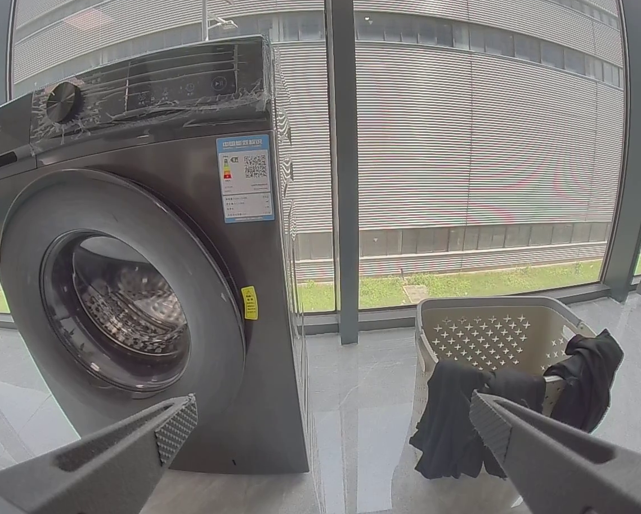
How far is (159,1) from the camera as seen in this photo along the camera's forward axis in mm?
750

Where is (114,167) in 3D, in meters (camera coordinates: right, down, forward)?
(-0.279, -0.120, 0.337)

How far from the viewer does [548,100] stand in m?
0.915

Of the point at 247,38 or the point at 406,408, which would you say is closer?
the point at 247,38

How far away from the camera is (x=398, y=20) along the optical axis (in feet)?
2.657

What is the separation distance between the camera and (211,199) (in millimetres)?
363

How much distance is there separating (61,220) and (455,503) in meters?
0.899

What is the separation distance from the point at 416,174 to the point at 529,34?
2.532ft

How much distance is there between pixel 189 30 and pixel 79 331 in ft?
3.240

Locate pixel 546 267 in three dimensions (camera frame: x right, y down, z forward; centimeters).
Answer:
(108.9, 5.4, 119.1)

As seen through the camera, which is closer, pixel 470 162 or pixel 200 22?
pixel 200 22

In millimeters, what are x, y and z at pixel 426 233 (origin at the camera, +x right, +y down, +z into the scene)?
(414, -91, 1104)

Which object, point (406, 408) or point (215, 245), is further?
point (406, 408)

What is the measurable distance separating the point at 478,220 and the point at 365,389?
2.574 feet

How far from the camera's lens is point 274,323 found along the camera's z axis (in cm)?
43.2

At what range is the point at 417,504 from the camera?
49.7cm

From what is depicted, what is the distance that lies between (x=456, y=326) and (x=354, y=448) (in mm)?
399

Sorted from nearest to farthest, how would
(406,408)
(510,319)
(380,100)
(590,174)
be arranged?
(510,319) → (406,408) → (380,100) → (590,174)

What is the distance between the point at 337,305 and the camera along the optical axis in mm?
1098

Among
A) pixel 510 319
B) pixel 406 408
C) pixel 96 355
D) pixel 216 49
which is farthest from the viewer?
pixel 406 408

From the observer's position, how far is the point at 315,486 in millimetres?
564

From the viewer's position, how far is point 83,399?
0.456 metres

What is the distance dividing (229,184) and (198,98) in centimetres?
11.3
